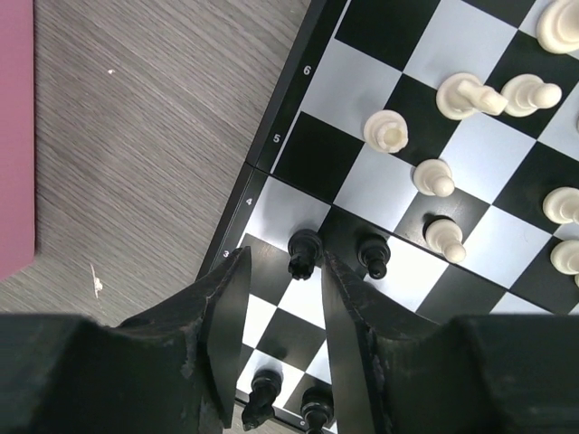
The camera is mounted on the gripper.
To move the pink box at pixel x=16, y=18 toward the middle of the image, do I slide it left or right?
right

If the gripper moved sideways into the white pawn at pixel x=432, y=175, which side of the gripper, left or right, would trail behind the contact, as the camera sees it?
left

